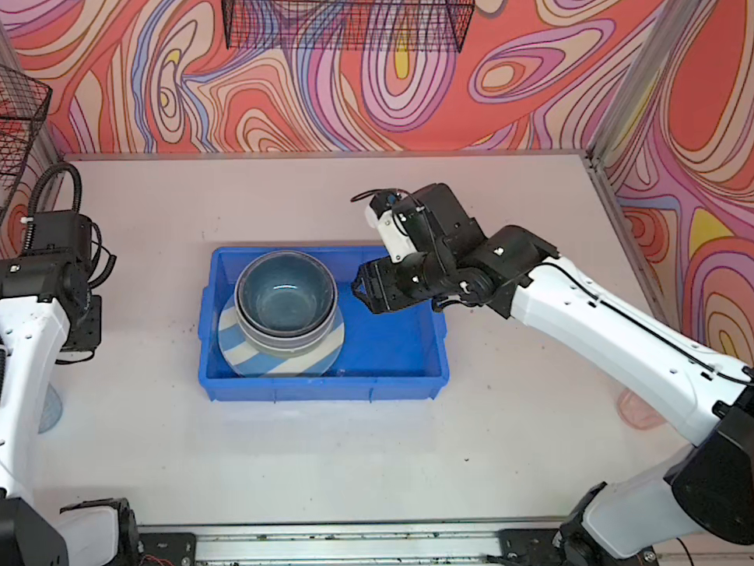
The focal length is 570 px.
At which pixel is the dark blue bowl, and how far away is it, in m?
(287, 304), 0.889 m
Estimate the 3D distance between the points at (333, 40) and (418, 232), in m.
0.588
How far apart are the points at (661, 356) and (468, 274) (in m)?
0.170
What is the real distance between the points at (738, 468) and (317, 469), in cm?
54.4
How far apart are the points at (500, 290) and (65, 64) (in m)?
0.919
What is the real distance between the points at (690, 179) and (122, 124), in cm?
108.9
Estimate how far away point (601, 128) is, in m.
1.248
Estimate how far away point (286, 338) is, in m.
0.803
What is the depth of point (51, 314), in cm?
51.6
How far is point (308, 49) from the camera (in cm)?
110.4
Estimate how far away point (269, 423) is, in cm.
87.3
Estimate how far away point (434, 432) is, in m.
0.870
